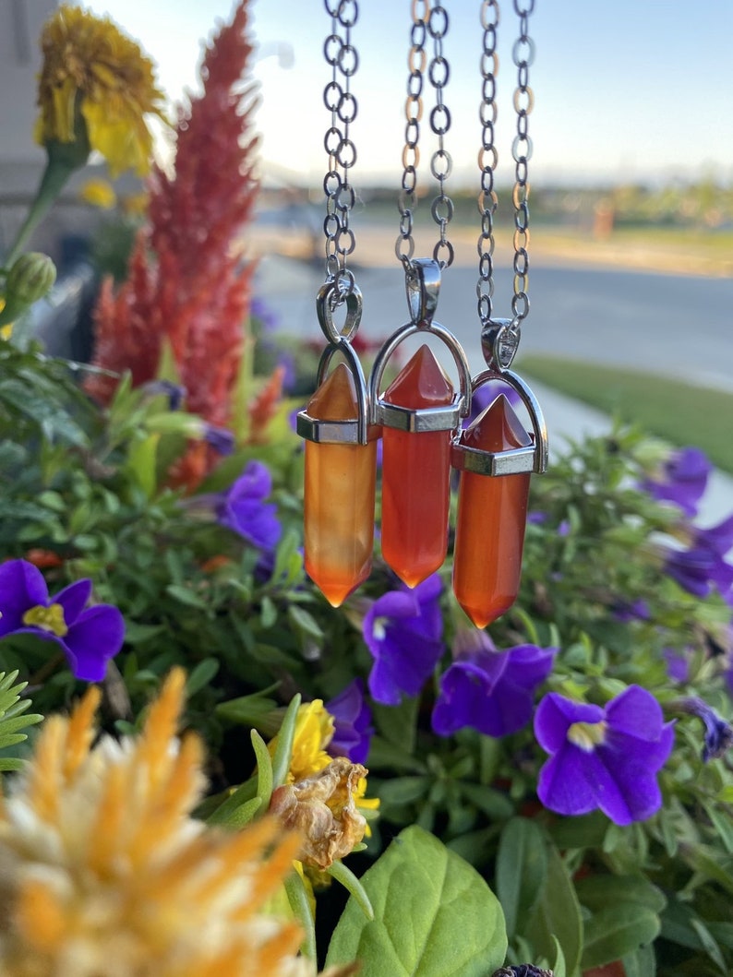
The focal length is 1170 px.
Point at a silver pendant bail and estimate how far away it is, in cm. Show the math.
Location: (422, 289)
Edges: (421, 324), (423, 258)
Span in pixels = sqrt((423 - 421)^2 + (324 - 258)^2) = 66 px
True span: about 1.1 cm
Distance = focal length * true span / span in pixels = 1170 * 1.1 / 66 = 19.5 cm
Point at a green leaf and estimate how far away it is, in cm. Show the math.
Location: (520, 871)
Edges: (510, 938), (523, 817)
Span in pixels = sqrt((523 - 510)^2 + (938 - 817)^2) = 122 px
True span: about 2.3 cm
Distance = focal length * true span / span in pixels = 1170 * 2.3 / 122 = 22.1 cm
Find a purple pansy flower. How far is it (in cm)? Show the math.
Location: (603, 755)
Edges: (543, 748), (668, 755)
Span in pixels = sqrt((668 - 543)^2 + (755 - 748)^2) = 125 px
True span: about 2.4 cm
Distance = focal length * true span / span in pixels = 1170 * 2.4 / 125 = 22.5 cm
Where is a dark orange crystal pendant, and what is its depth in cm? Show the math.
Location: (338, 460)
Edges: (332, 281), (338, 603)
Span in pixels = sqrt((338 - 332)^2 + (603 - 281)^2) = 322 px
True span: about 5.4 cm
Distance = focal length * true span / span in pixels = 1170 * 5.4 / 322 = 19.6 cm
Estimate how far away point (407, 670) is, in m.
0.238
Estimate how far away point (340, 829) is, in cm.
17.6
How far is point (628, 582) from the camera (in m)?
0.292
